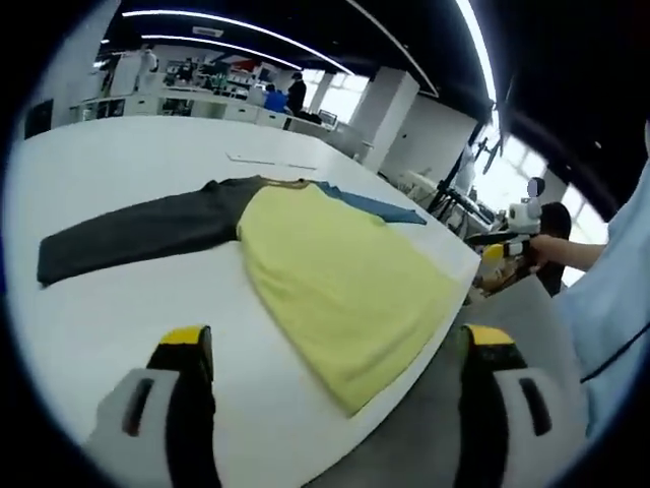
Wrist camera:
Q: Taking depth into account, what's the distance between the blue sleeve located at (371, 206) and pixel (435, 133), in mm?
A: Estimated: 4996mm.
Q: Say the depth of pixel (435, 133). Answer in mm.
A: 4291mm, roughly.
Q: What distance is the blue sleeve located at (371, 206) from the camera at, in mm?
A: Roughly 576mm.
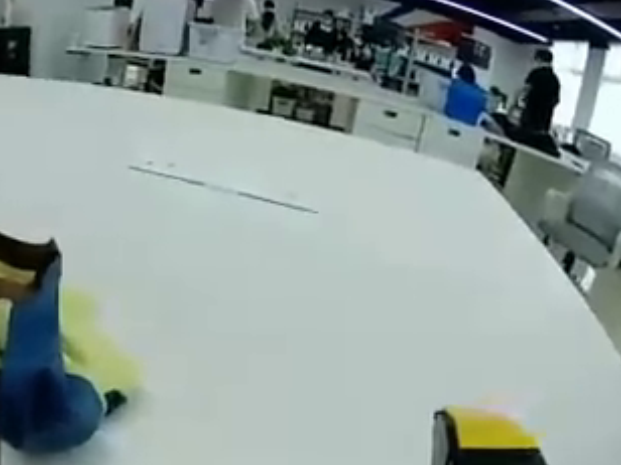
Q: Taking depth into account, what's the distance between pixel (9, 317) and the thin pale strip located at (218, 188), in mm?
A: Estimated: 423mm.
Q: Say the depth of the thin pale strip located at (218, 188). Answer in mm.
A: 591mm, roughly.
Q: What distance is pixel (196, 395) from the camera at, in mm?
A: Roughly 266mm.
